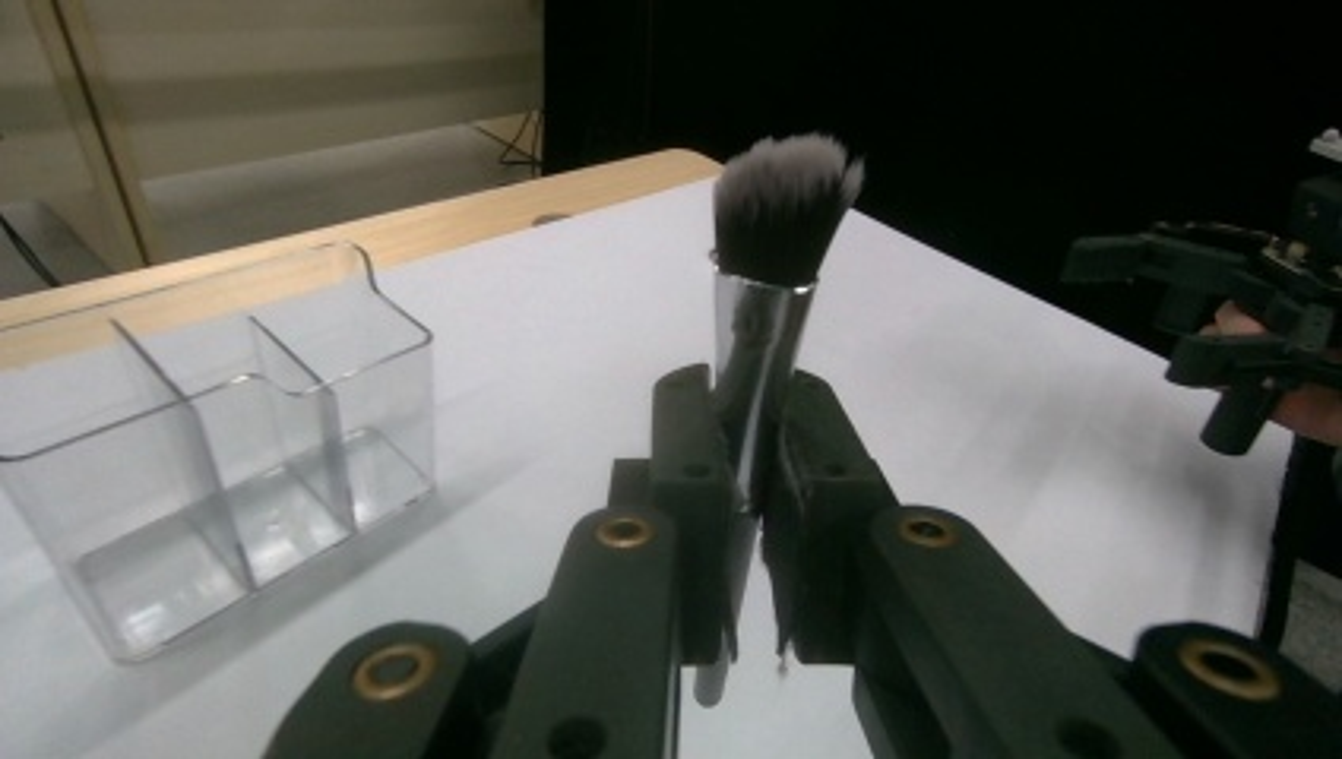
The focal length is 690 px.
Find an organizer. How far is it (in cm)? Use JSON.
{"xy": [216, 403], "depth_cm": 20.4}
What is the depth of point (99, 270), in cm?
135.4
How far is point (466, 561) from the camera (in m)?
0.29
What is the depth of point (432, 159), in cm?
194.5
